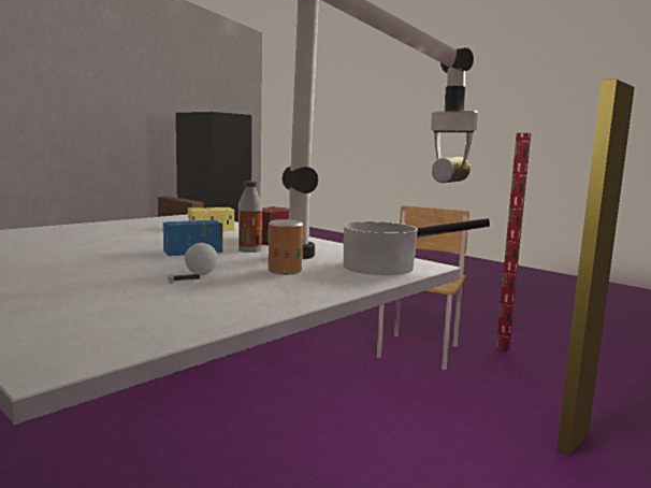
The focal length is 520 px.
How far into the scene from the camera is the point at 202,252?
1.062 m

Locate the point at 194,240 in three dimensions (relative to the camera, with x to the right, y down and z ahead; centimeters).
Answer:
(-32.0, -1.0, 127.9)

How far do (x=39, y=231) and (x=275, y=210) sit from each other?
0.697 meters

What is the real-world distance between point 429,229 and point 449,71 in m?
0.553

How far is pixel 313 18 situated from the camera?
1.183 metres

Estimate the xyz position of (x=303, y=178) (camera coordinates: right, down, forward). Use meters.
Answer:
(-0.052, -0.155, 1.232)

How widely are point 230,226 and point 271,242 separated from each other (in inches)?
21.89

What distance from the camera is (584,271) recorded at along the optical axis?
196.7 centimetres

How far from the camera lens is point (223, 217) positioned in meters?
1.621

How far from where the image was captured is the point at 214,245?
130.4cm

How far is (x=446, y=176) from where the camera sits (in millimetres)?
1493

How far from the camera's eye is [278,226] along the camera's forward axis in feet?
3.589

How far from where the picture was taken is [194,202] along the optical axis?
282.1cm

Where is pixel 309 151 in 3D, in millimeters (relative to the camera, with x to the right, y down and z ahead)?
(-38, -223, 1243)

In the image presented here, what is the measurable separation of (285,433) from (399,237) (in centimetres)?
139.4

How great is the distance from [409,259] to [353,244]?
131 millimetres

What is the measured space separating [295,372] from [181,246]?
168.8cm

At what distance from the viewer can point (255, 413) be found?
2366mm
